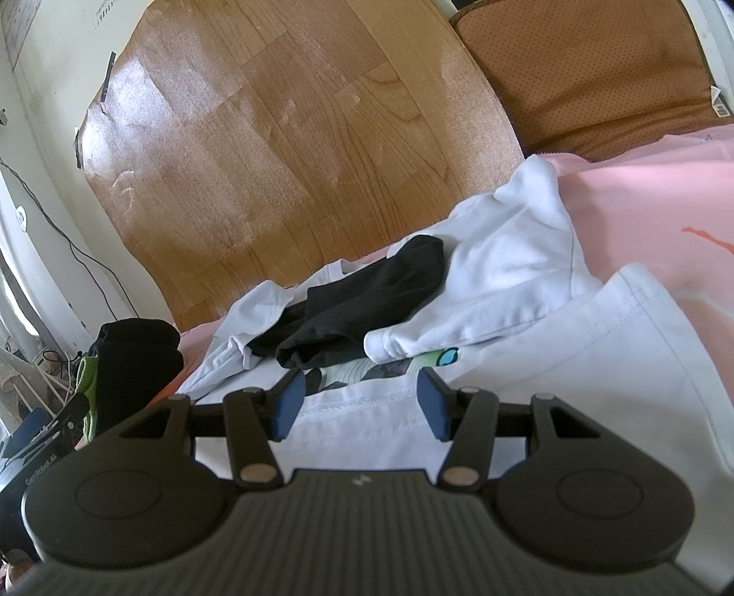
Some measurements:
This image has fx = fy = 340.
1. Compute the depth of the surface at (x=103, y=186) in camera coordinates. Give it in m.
Close to 0.562 m.
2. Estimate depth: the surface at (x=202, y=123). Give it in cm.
It's 44.8 cm away.
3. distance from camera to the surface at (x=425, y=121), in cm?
Somewhere near 37.4 cm.
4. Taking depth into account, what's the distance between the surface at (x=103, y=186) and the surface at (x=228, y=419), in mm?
Somewhere around 785 mm.
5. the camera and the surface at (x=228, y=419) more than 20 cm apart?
Nope.
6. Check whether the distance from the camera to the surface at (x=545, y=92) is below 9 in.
Nope.
